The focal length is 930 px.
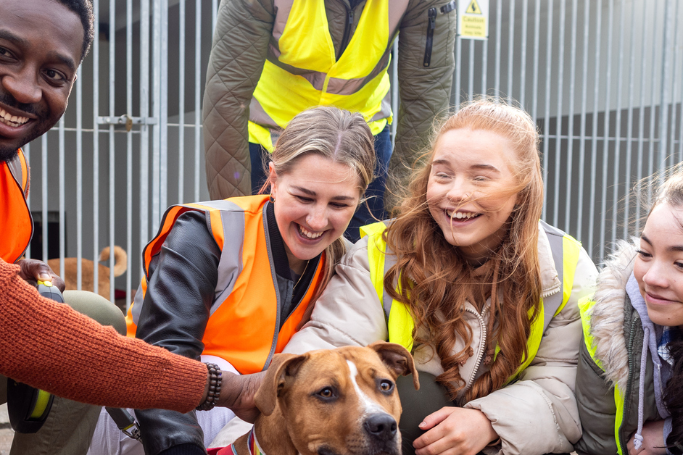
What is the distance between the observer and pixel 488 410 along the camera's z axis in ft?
9.98

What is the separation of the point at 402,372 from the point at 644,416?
790mm

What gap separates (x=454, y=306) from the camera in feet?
10.5

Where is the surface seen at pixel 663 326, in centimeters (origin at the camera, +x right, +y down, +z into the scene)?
(99, 31, 300)

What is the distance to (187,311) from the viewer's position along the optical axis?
2.94 m

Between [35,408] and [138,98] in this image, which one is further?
[138,98]

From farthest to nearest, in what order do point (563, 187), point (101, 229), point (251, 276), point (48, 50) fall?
point (563, 187) > point (101, 229) > point (251, 276) > point (48, 50)

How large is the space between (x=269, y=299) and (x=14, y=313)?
4.28ft

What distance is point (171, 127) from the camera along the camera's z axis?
25.7 ft

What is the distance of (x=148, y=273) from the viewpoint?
3.14 m

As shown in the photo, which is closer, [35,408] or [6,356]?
[6,356]

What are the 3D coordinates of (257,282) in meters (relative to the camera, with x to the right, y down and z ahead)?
(-0.29, 0.19, 3.10)

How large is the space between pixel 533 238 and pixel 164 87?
4804 mm

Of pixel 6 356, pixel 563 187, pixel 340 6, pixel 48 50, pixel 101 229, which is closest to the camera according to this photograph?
pixel 6 356

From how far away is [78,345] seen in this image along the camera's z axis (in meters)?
1.95

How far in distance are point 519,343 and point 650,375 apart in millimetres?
428

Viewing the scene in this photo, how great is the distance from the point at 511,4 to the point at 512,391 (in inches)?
265

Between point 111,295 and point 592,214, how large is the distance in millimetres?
5013

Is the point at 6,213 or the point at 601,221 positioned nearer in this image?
the point at 6,213

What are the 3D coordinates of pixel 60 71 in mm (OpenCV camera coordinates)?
(-788, -437, 2550)

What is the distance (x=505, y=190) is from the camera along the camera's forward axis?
3.23 meters

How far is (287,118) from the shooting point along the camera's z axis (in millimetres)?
4391

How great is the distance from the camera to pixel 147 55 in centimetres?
741
